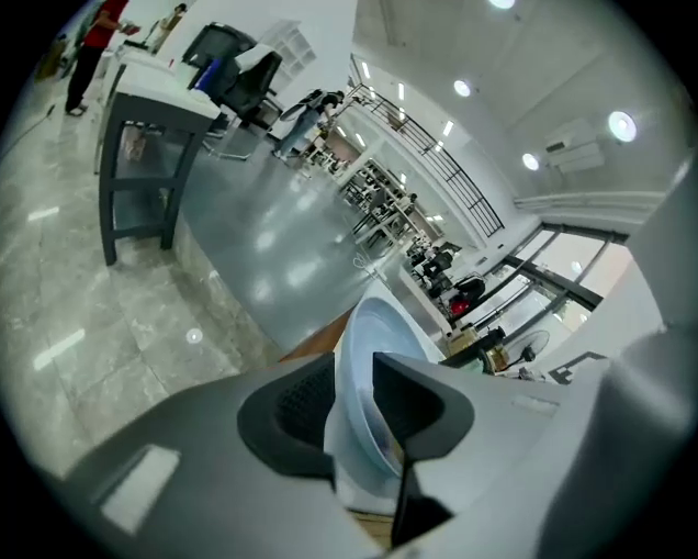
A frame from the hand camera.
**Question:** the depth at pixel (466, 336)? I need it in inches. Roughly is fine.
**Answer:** 91 inches

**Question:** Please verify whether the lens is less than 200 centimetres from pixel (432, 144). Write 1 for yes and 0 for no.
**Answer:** 0

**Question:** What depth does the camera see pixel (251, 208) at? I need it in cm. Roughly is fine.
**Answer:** 102 centimetres

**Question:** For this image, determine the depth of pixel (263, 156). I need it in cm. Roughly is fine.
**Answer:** 182 centimetres

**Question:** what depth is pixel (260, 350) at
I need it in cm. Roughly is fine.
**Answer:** 63 centimetres

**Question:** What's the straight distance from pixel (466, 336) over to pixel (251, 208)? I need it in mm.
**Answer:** 3250 millimetres

